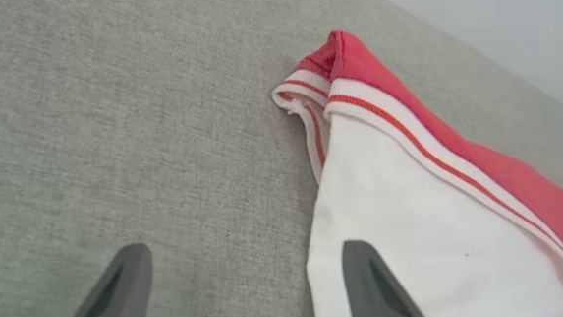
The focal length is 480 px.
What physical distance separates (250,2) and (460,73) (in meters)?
0.170

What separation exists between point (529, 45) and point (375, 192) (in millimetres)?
626

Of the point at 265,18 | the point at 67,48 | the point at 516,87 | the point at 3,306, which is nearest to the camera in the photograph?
the point at 3,306

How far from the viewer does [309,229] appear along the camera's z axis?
176mm

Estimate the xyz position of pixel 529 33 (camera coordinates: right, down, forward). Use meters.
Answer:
(0.336, -0.169, 0.678)

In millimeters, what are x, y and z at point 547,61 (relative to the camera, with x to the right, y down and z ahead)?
(386, -141, 724)

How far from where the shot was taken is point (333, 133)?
0.180 meters

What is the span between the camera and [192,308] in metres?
0.136

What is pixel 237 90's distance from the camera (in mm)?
201

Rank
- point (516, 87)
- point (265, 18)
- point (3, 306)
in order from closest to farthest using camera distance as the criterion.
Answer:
point (3, 306) < point (265, 18) < point (516, 87)

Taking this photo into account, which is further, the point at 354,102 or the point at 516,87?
the point at 516,87

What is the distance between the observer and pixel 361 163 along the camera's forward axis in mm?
180

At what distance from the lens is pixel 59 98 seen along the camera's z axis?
6.02 inches

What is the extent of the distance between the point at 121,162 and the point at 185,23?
87 mm

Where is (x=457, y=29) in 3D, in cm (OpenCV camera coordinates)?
(22.9, -16.9, 65.0)

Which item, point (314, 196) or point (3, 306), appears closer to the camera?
point (3, 306)

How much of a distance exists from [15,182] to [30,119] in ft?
0.077

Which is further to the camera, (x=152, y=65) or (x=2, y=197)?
(x=152, y=65)

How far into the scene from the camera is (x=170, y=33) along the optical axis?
20.2 centimetres

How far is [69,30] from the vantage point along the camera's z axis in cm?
17.4

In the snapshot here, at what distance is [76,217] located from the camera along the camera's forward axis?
0.132m

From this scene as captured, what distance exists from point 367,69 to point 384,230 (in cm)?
6.7

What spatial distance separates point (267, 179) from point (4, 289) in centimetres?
9.5
